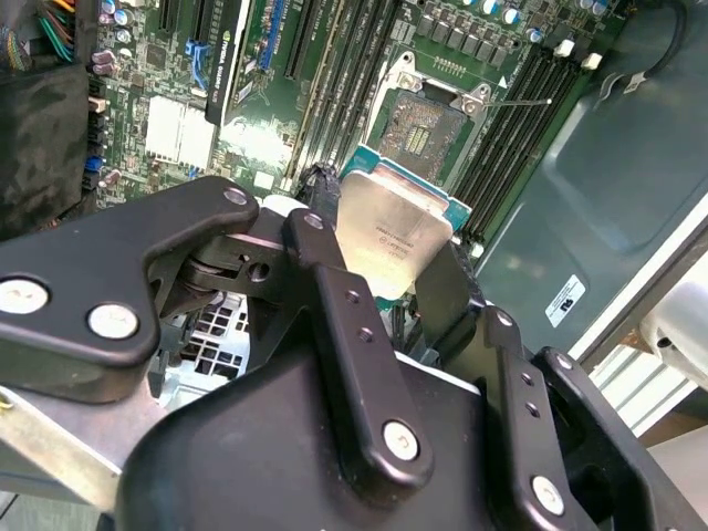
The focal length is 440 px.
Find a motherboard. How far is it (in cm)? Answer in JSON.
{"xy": [168, 82], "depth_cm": 29.3}
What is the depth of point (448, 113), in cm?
30.0
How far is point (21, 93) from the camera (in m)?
0.217
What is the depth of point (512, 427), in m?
0.080
